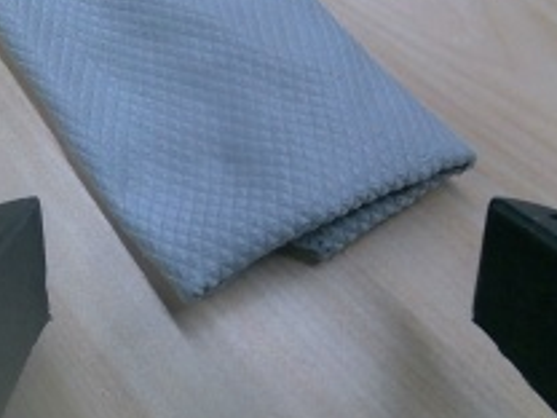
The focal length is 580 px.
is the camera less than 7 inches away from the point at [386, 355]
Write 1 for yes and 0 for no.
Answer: 1
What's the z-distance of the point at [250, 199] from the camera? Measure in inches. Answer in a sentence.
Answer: That's 4.7 inches.
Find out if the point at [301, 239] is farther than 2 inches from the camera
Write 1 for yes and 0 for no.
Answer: 1
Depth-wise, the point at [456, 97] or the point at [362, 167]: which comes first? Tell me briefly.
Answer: The point at [362, 167], by the look of it.
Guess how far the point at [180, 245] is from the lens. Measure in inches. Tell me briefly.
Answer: Close to 4.5 inches.
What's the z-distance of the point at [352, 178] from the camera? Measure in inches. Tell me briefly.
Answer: Looks like 4.7 inches.
